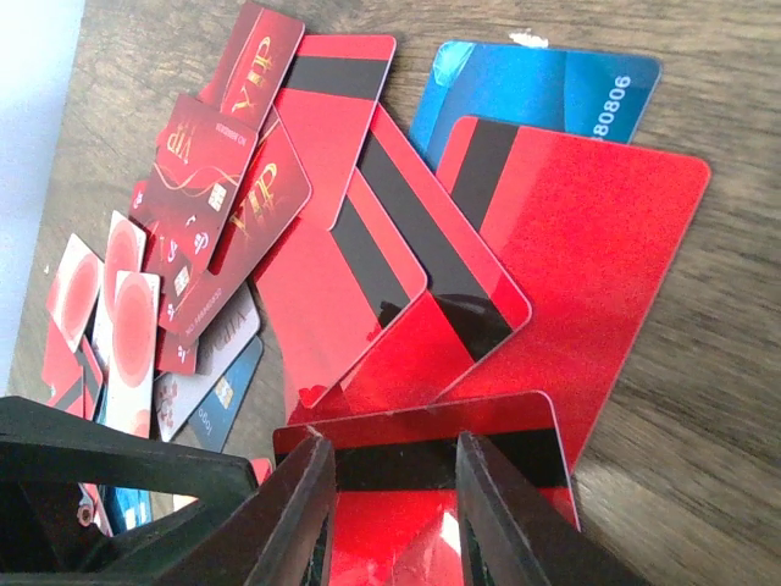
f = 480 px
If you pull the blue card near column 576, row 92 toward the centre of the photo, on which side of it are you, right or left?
left

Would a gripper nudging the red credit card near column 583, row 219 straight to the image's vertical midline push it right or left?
left

